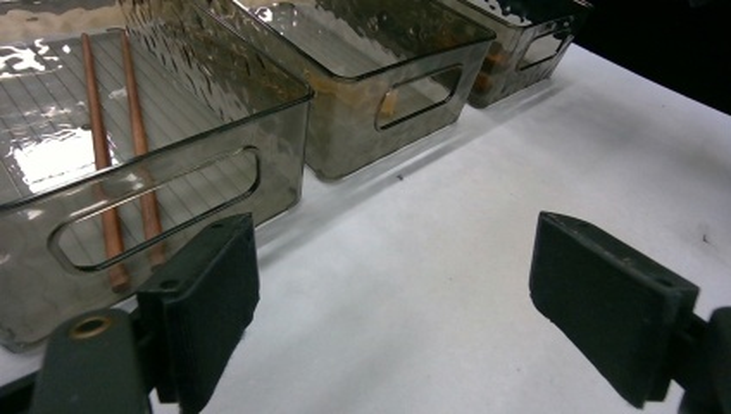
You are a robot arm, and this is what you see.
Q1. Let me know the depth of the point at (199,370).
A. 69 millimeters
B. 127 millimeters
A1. A.

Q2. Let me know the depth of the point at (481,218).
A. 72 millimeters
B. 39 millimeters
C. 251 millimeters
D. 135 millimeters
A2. C.

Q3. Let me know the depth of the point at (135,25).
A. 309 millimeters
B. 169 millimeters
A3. A.

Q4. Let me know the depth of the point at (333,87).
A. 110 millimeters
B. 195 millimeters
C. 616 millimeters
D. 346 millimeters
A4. B.

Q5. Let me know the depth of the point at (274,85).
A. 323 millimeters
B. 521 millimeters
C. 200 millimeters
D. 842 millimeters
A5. C.

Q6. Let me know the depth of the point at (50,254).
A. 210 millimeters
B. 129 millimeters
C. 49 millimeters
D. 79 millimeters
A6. B.

